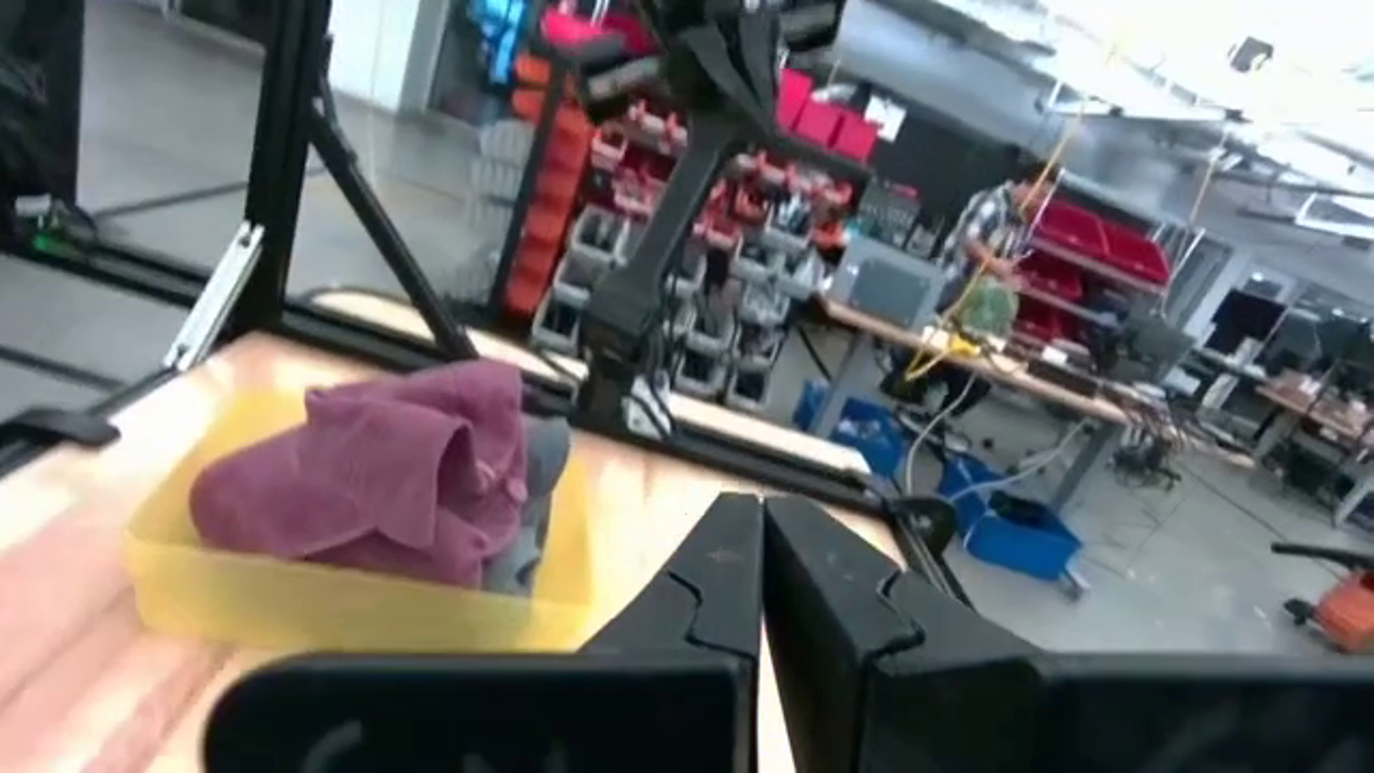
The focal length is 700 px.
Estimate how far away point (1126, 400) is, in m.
2.336
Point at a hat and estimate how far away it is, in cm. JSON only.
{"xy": [378, 490], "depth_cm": 36.1}
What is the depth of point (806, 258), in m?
2.034
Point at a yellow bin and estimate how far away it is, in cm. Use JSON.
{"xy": [226, 598], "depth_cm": 36.3}
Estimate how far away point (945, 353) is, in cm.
208.1
